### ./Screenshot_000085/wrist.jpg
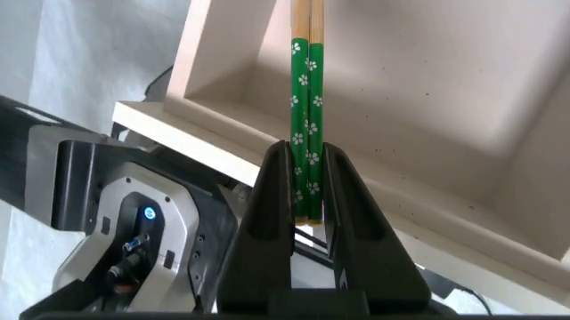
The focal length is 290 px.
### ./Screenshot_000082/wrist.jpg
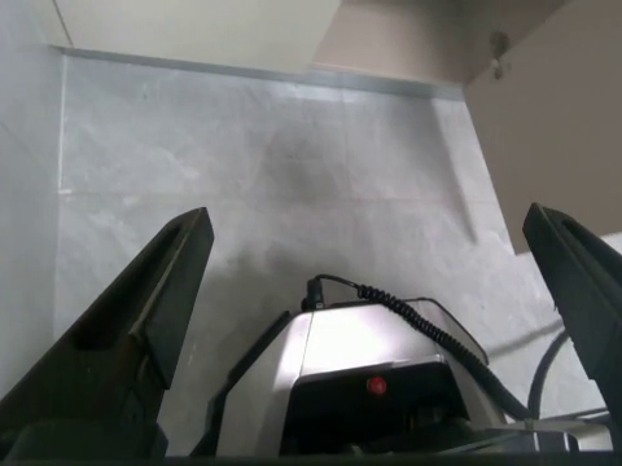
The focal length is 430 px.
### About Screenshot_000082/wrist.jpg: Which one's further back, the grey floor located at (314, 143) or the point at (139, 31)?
the grey floor located at (314, 143)

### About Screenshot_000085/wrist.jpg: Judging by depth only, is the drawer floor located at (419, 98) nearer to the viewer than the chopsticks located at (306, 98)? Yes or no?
no

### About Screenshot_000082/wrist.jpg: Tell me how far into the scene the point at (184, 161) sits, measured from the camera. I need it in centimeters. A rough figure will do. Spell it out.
eighty-five centimetres

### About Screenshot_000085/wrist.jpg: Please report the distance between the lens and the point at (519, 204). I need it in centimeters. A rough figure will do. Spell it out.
twenty-seven centimetres

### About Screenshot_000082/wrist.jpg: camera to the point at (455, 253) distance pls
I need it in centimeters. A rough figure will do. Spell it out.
one hundred centimetres

